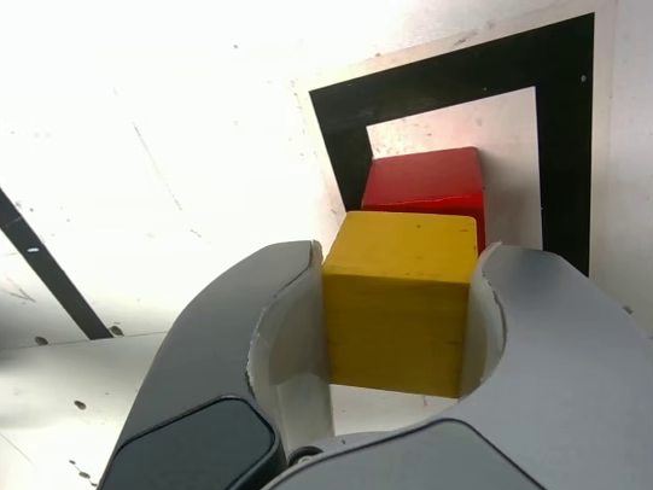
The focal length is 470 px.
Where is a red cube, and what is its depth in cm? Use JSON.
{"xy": [424, 191], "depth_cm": 15.8}
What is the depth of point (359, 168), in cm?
19.5
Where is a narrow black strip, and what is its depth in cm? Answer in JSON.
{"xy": [13, 223], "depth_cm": 25.1}
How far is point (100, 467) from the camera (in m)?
0.41
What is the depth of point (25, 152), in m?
0.22
